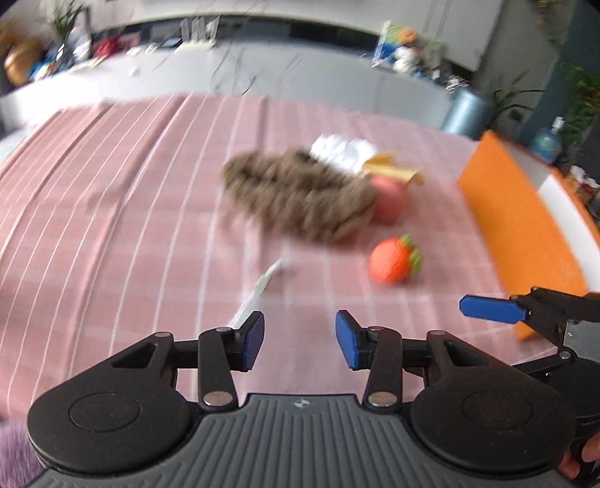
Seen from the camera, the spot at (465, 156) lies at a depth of 53 cm.
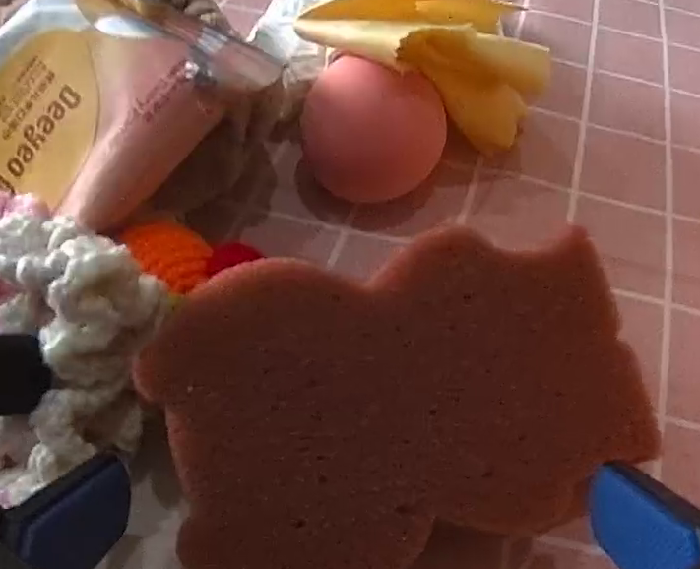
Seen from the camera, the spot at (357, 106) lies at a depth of 26 cm.
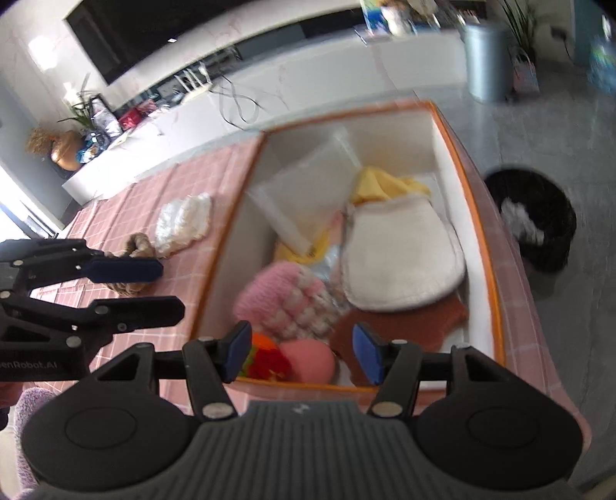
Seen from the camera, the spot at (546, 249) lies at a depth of 47 cm.
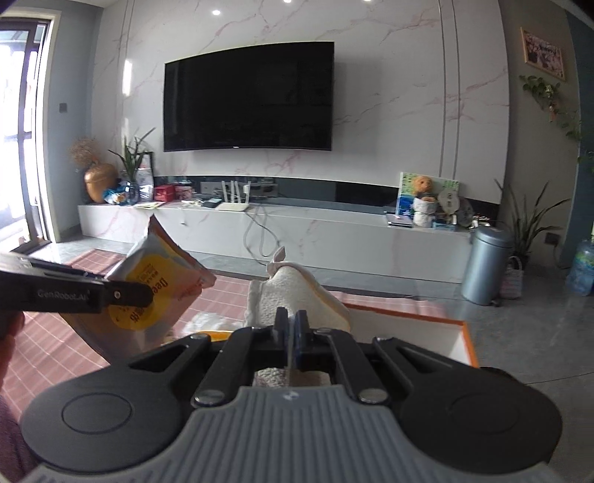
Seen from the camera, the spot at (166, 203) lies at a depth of 203 cm.
